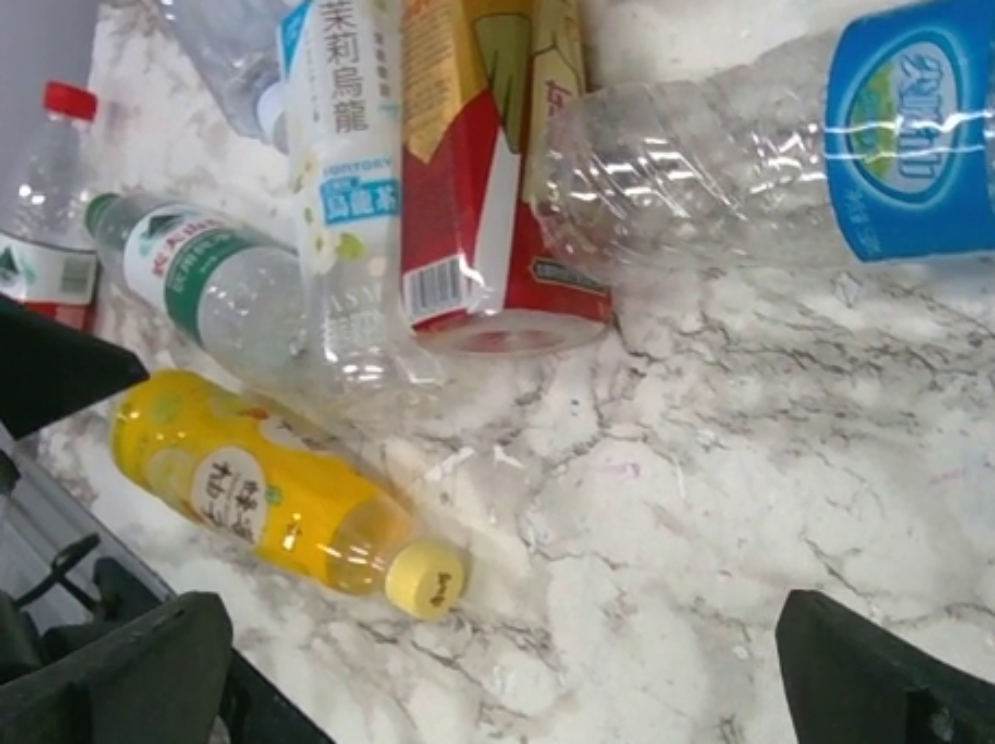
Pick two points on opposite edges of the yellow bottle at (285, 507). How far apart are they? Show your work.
True size: about 5.8 cm
Opposite edges: (259, 556), (320, 443)
Size in the image = sqrt((320 - 259)^2 + (556 - 443)^2) = 128 px
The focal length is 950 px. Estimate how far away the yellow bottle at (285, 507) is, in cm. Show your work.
Distance from the camera = focal length * true size / size in the image = 950 * 5.8 / 128 = 43.0 cm
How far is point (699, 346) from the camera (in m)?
0.330
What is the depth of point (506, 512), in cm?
39.5
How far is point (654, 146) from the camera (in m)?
0.270
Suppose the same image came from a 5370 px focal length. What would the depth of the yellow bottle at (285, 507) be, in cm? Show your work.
Distance from the camera = focal length * true size / size in the image = 5370 * 5.8 / 128 = 243.3 cm
